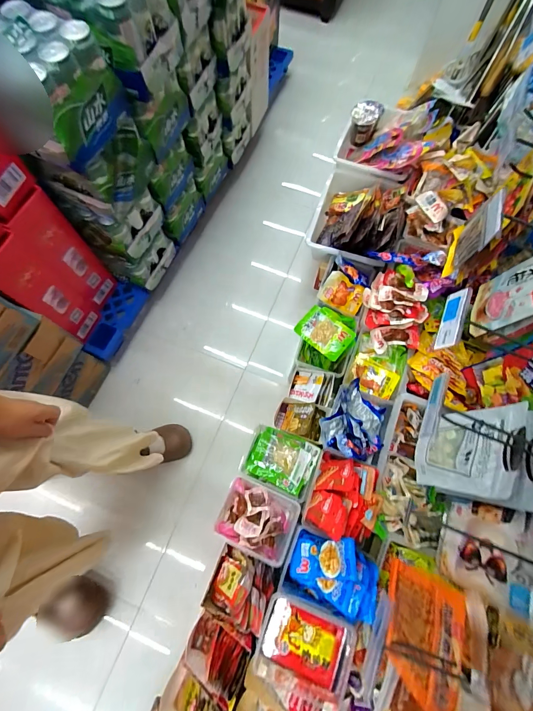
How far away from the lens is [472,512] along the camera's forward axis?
0.594 meters

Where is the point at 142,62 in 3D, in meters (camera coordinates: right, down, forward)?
(-0.280, -0.662, 0.725)

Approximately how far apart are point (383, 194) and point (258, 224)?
51.5 centimetres

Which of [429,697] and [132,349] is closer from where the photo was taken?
[429,697]

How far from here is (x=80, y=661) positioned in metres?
1.054

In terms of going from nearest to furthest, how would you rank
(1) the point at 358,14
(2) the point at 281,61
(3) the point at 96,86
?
(3) the point at 96,86 < (2) the point at 281,61 < (1) the point at 358,14

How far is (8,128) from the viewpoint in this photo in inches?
24.66

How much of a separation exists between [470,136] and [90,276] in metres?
1.377

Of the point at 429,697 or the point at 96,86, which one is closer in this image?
the point at 429,697

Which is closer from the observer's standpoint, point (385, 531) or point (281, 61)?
point (385, 531)

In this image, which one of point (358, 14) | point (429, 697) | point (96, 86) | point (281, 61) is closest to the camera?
point (429, 697)

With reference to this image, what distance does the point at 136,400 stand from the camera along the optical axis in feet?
3.709

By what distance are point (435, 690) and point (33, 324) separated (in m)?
1.013

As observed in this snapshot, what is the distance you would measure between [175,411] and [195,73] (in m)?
1.047

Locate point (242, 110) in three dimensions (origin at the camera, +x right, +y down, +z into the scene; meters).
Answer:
(-0.092, -0.945, 1.242)

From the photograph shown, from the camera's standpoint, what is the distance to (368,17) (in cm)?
184.8

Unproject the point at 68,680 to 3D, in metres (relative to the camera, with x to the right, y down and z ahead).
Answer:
(-0.632, 1.033, 1.024)

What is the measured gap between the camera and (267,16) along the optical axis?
1.248 meters

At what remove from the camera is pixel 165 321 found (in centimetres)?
124.7

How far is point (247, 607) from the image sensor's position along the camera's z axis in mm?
760

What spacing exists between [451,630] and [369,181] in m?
1.261

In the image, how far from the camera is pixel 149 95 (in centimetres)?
75.6

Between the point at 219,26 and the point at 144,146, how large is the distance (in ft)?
1.613
